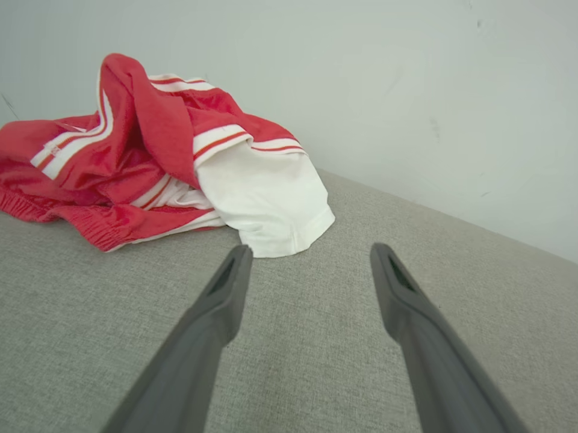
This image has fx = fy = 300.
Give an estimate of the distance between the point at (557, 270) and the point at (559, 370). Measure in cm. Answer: about 20.1 centimetres
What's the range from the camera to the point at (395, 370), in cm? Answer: about 19.3 centimetres
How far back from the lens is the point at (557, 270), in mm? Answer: about 364 millimetres
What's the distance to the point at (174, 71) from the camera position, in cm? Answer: about 56.4 centimetres
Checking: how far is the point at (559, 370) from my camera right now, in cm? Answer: about 22.3 centimetres
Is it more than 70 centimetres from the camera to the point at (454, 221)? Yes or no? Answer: no
